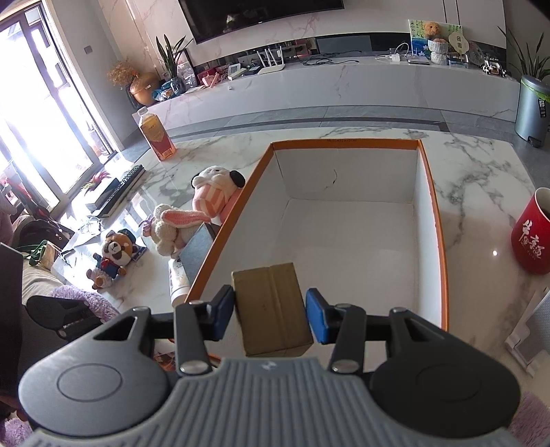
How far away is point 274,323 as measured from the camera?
126 millimetres

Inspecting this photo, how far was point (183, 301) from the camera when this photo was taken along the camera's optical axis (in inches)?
13.18

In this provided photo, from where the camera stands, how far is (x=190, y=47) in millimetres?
1781

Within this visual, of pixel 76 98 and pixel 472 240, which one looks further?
pixel 76 98

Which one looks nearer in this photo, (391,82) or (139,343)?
(139,343)

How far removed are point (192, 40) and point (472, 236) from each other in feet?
7.845

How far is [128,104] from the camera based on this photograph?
7.627ft

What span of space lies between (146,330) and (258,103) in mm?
2012

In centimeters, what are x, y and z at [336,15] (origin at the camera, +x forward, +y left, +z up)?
(126.0, -45.0, 148.8)

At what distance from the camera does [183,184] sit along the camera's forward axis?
0.593 m

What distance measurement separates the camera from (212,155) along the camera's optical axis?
25.71 inches

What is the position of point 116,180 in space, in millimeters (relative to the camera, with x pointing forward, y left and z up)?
(688, 480, 159)

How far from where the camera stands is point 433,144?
1.464 feet

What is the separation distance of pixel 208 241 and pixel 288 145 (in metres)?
0.176

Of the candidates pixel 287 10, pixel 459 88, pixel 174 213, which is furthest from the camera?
pixel 287 10

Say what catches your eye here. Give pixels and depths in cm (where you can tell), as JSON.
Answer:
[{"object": "gold box", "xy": [271, 302], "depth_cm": 13.3}, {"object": "orange box", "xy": [343, 142], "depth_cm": 32.5}, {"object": "red mug", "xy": [531, 237]}, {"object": "bottle", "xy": [155, 132], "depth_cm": 67.9}]

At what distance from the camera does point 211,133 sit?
1846 mm

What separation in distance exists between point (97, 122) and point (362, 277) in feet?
9.968
